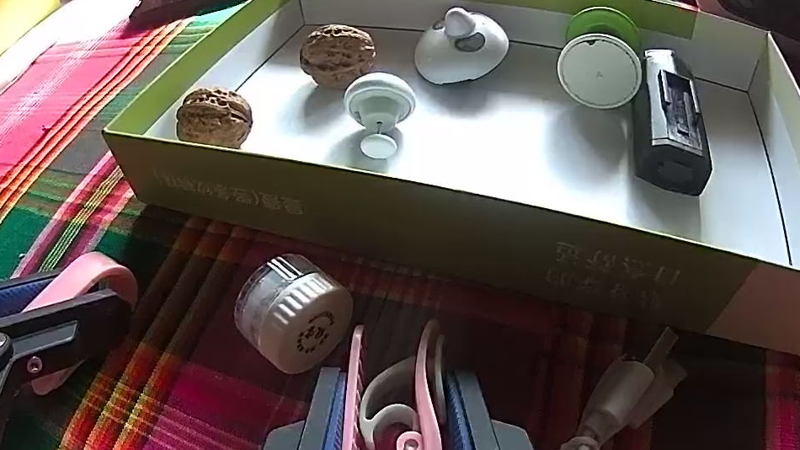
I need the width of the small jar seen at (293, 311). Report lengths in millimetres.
28 mm
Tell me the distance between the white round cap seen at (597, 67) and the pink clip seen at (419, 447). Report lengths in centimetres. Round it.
15 cm
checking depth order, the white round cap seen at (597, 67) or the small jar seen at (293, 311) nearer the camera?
the small jar
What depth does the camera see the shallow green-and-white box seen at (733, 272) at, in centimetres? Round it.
10 cm
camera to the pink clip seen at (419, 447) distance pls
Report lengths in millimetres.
103 mm
